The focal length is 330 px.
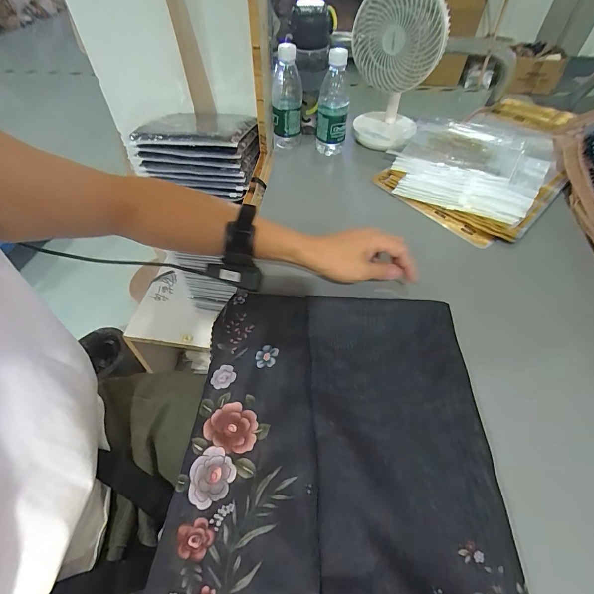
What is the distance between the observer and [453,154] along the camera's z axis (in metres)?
0.627

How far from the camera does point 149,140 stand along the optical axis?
1.790 feet

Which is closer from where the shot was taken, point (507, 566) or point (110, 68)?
point (507, 566)

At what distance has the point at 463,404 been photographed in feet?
1.186

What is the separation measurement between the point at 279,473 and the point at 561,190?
2.247 ft

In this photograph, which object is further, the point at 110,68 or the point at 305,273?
the point at 110,68

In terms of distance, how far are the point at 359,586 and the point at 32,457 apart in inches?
11.61

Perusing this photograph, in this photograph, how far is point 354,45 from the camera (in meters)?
0.588

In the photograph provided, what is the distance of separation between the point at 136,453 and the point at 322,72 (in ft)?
2.309

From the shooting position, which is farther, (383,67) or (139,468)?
(383,67)

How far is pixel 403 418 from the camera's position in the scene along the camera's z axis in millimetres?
357

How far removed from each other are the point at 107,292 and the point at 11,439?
1060 millimetres

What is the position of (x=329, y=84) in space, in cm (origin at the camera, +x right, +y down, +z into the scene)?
(5.8, -38.5, 60.3)

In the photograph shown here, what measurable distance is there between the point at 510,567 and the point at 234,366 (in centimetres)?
31.4

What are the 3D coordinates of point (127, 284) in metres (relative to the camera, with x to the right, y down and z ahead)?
(-0.623, -0.047, 1.225)

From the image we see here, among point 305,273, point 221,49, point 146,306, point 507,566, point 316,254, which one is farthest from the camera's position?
point 146,306

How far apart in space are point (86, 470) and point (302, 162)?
62.5cm

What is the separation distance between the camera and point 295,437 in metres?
0.345

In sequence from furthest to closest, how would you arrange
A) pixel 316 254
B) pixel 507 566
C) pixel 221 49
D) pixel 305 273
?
pixel 221 49 > pixel 305 273 > pixel 316 254 > pixel 507 566

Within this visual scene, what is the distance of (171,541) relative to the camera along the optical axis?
295 millimetres

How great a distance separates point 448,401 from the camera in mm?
364

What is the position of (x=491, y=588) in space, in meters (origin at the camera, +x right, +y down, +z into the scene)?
(0.158, 0.237, 0.270)

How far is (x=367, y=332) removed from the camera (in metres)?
0.420
